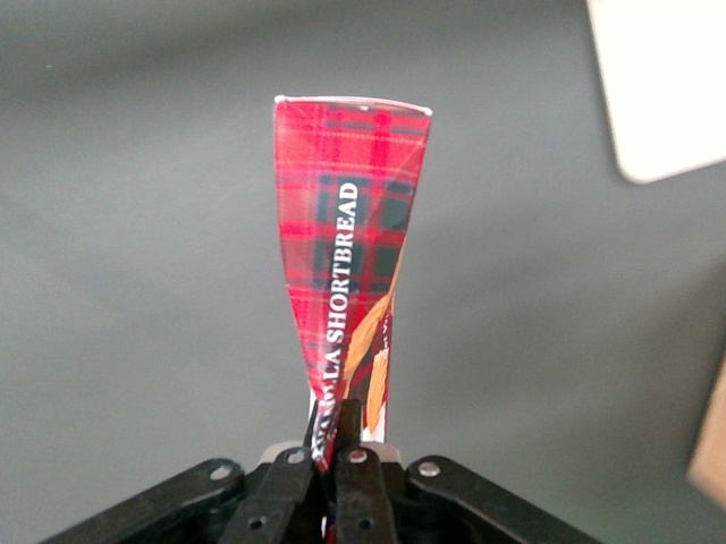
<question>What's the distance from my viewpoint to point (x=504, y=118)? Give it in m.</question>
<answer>About 0.541 m.</answer>
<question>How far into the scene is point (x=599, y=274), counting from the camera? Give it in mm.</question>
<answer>That's 577 mm.</answer>
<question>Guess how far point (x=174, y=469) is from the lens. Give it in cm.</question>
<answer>That's 61.5 cm.</answer>
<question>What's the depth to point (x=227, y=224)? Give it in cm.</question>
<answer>55.7 cm, roughly.</answer>
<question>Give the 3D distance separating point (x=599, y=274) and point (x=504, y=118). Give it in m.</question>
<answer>0.239 m</answer>
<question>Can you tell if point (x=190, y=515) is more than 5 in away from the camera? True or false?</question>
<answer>false</answer>
